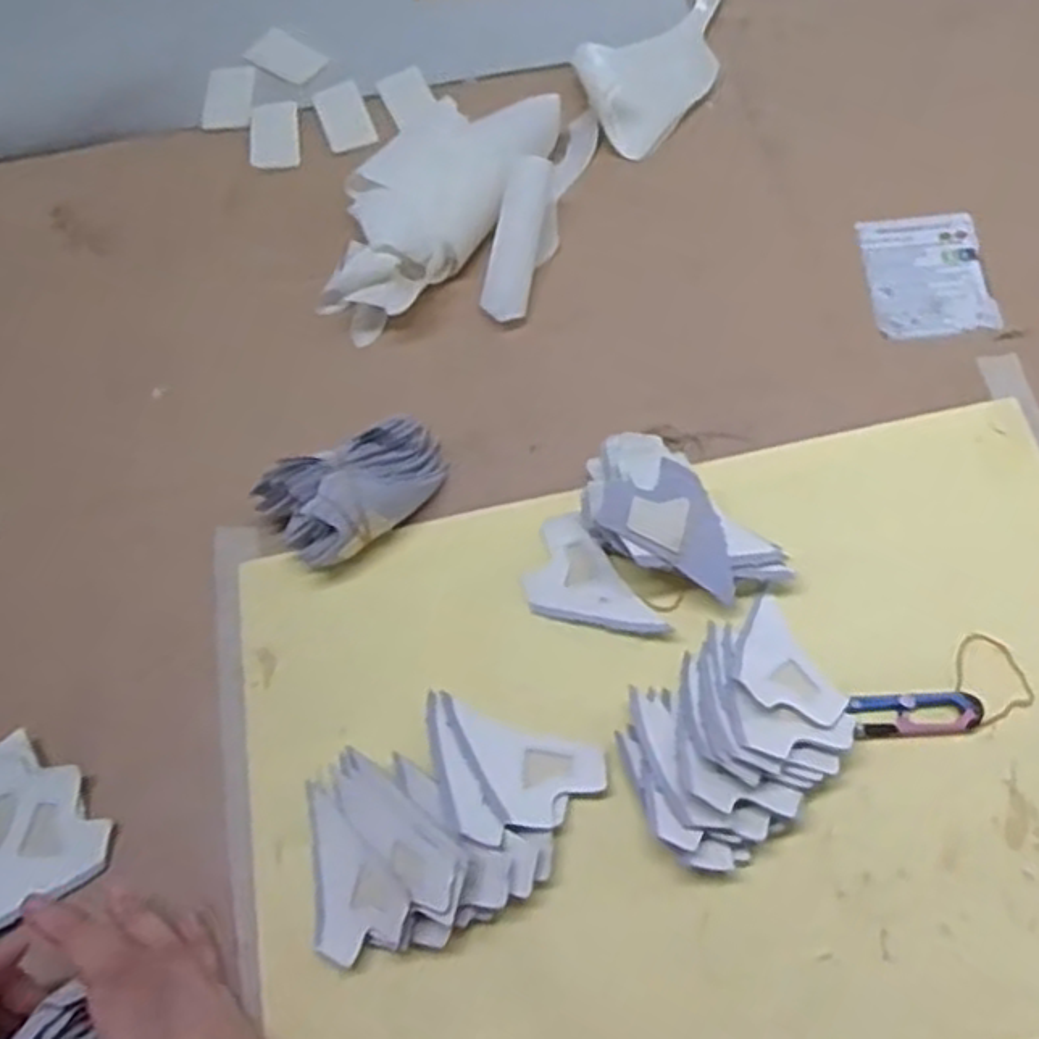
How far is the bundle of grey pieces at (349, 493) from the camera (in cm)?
54.3
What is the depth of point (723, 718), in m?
0.482
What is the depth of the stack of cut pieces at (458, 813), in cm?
48.2
